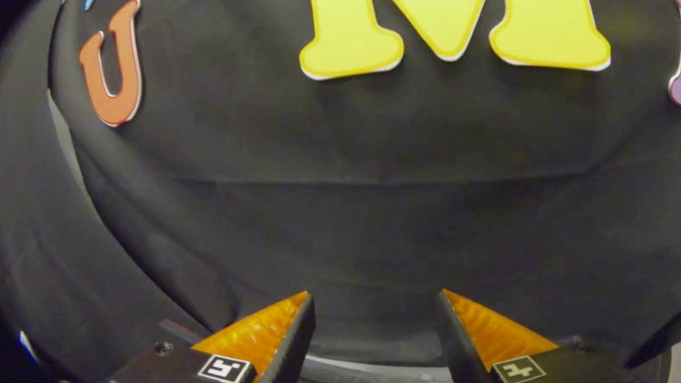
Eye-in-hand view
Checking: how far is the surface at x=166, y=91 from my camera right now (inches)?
roughly 15.4in
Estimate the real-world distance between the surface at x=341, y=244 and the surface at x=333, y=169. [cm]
roughly 17.4cm
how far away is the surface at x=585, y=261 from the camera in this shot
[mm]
roughly 349mm
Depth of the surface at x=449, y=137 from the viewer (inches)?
roughly 12.3in
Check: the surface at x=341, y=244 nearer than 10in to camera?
no
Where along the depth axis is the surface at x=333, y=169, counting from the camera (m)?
roughly 0.392m
